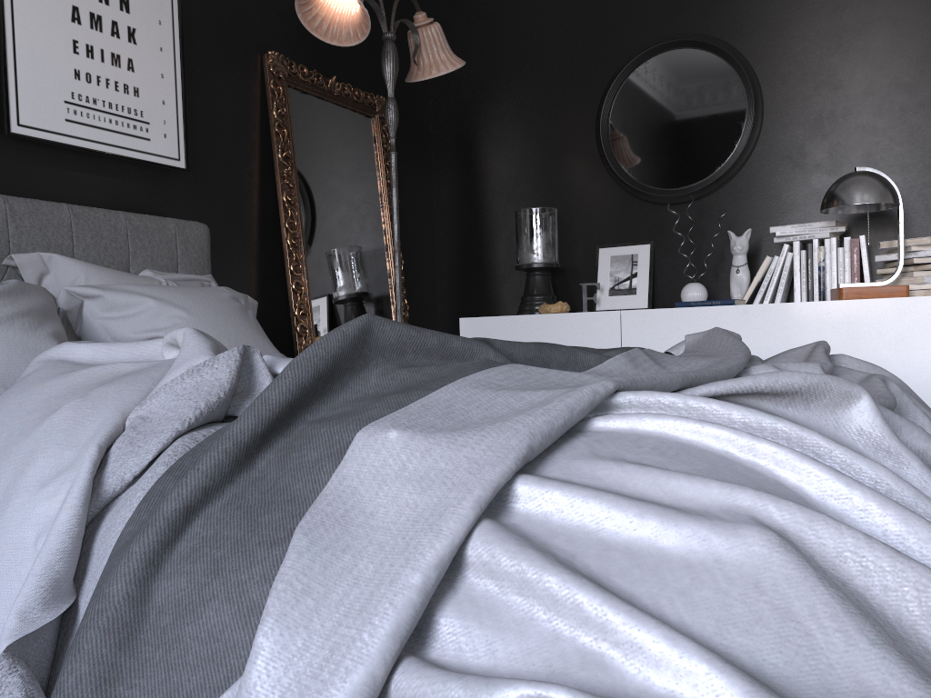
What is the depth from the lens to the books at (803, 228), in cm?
399.3
